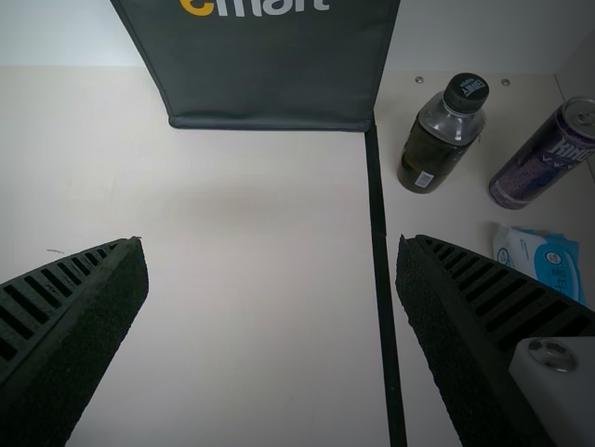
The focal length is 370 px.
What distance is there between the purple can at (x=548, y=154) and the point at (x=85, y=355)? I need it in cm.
46.5 centimeters
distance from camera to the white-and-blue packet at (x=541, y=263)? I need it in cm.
42.1 centimeters
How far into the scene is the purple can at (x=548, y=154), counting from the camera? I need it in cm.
39.7 centimeters
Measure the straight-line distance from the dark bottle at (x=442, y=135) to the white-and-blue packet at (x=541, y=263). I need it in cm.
19.1 centimeters
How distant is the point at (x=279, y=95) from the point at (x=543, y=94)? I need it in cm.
44.5 centimeters
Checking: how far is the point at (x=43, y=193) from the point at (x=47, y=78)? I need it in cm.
21.9 centimeters
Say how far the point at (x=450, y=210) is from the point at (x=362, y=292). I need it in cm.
17.3 centimeters
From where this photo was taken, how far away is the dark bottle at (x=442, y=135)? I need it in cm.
40.2 centimeters
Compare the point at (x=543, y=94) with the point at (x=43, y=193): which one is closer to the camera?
the point at (x=43, y=193)
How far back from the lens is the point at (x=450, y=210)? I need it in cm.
49.9 centimeters
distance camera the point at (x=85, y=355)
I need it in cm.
7.8 centimeters
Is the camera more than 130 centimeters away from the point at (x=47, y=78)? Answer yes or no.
no
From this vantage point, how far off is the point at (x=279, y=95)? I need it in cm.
49.5 centimeters
